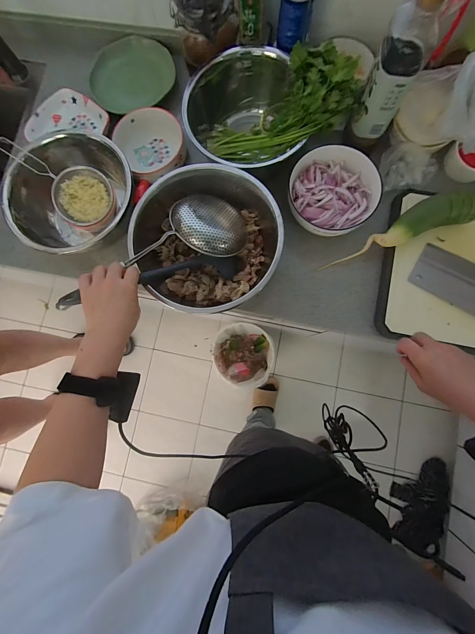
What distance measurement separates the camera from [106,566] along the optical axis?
194 mm

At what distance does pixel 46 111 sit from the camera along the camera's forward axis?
62.7 cm

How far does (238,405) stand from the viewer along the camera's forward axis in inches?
50.50

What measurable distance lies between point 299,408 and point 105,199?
3.734 ft

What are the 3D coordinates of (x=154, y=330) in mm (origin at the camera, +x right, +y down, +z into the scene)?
(-409, 67, 1317)

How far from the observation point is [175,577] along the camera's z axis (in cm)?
20.6

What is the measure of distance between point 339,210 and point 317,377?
93.2 cm

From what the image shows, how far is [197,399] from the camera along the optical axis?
1.29 m

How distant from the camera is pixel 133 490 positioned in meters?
1.25

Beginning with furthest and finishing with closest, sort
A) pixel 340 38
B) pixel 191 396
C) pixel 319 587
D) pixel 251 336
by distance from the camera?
pixel 191 396 → pixel 251 336 → pixel 340 38 → pixel 319 587

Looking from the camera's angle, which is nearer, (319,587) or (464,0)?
(319,587)

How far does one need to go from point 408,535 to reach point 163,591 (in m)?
1.36

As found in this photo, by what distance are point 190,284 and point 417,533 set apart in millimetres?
1364

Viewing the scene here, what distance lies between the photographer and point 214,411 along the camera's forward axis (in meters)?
1.28

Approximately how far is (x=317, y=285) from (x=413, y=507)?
117.2 cm

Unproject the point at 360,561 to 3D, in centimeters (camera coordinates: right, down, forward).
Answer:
(10.6, 21.1, 23.2)

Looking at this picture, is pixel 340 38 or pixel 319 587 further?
pixel 340 38

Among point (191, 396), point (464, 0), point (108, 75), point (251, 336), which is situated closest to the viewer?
point (464, 0)

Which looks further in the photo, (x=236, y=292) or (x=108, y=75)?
(x=108, y=75)

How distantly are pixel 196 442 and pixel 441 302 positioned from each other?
1.12 m

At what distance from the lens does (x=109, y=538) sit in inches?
8.58

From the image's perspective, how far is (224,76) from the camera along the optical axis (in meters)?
0.48

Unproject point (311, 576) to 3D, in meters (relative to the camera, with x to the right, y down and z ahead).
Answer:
(0.058, 0.203, 0.211)
